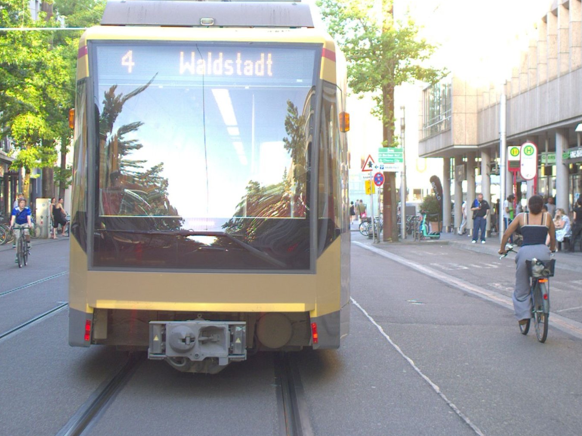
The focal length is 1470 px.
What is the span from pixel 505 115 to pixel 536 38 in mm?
6964

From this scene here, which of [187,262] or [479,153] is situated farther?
[479,153]

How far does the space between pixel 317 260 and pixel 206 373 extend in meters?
1.25

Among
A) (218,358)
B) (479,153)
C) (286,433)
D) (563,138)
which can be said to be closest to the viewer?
(286,433)

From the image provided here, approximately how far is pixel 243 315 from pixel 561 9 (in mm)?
37365

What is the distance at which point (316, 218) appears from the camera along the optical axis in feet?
39.8

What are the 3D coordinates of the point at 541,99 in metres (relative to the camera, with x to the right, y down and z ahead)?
(8.49, -3.97, 50.12)

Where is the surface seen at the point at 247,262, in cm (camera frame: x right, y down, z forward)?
(-34, 35, 1144)

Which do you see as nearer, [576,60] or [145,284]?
[145,284]

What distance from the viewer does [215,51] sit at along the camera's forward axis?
1202 cm

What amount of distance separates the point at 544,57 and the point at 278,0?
1470 inches

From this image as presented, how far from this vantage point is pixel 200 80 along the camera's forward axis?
12016 millimetres

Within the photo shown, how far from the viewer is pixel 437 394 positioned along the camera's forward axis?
12003 millimetres

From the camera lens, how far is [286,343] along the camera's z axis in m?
12.1

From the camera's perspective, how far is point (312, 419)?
10281 mm

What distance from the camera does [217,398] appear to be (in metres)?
11.4

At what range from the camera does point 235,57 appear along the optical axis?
39.4 ft

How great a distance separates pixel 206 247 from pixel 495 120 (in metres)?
49.9

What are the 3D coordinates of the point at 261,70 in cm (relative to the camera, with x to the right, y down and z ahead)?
(-24, -119, 1200)

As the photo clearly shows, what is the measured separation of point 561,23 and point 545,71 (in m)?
3.57

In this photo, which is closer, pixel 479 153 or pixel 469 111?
pixel 469 111

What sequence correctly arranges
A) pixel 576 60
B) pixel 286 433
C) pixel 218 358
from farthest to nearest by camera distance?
pixel 576 60
pixel 218 358
pixel 286 433

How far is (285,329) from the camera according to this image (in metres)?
12.1
